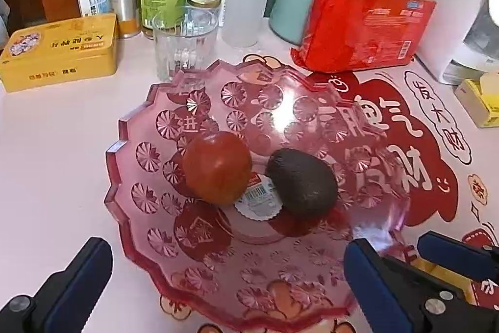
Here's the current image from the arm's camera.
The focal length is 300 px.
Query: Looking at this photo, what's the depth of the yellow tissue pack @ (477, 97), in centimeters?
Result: 43.3 cm
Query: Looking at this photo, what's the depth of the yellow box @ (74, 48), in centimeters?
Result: 35.0 cm
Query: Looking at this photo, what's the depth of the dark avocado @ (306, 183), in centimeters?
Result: 26.4 cm
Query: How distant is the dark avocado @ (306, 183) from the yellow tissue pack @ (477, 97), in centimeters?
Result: 48.4 cm
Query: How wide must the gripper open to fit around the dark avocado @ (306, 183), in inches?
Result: 2.2 in
